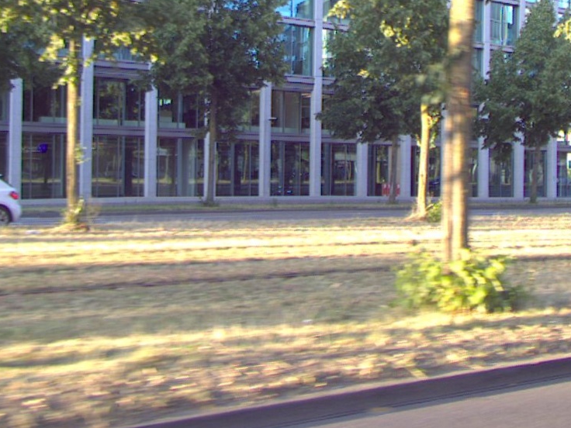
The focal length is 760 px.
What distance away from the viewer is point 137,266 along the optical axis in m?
9.93

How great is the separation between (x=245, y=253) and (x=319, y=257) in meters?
1.17

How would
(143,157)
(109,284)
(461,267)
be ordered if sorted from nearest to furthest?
1. (461,267)
2. (109,284)
3. (143,157)

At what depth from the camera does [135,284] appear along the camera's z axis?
27.8 feet

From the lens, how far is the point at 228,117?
34097 millimetres

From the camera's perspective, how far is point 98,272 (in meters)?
9.24

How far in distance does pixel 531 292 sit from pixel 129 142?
3968cm

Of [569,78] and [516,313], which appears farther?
[569,78]

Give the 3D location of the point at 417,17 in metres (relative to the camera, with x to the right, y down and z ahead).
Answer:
(3.77, -5.43, 21.91)

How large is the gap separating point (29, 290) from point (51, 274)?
3.67 ft

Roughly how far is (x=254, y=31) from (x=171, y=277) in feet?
76.6

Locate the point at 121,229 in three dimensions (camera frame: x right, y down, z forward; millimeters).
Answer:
(-3426, 293, 15742)

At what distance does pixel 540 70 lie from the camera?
4015 centimetres

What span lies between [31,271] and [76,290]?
1.44m

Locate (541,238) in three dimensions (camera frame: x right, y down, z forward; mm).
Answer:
(4944, 437, 15268)

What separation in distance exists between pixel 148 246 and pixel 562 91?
1326 inches

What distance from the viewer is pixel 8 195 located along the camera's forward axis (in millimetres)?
17503

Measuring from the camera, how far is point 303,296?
7.87 m

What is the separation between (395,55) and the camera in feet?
69.3

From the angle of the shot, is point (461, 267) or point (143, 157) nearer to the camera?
point (461, 267)

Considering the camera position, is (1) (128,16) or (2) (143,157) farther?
(2) (143,157)

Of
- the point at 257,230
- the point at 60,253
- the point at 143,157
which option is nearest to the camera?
the point at 60,253

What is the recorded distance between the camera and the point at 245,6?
32286mm
